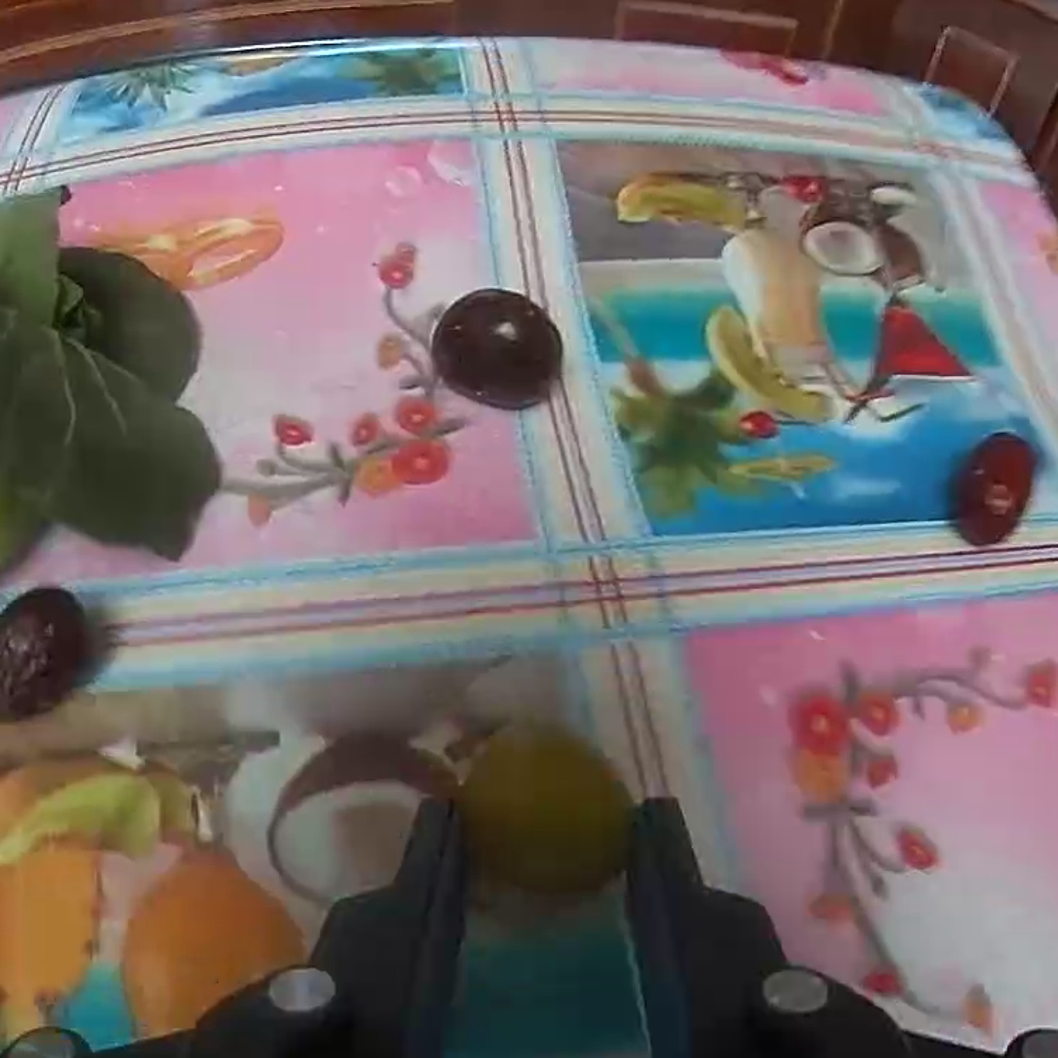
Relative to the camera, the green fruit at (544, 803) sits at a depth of 11.4 cm.
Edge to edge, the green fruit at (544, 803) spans 2.4 cm.
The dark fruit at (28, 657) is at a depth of 12.8 cm.
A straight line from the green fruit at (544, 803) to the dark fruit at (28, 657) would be 9.0 cm long.
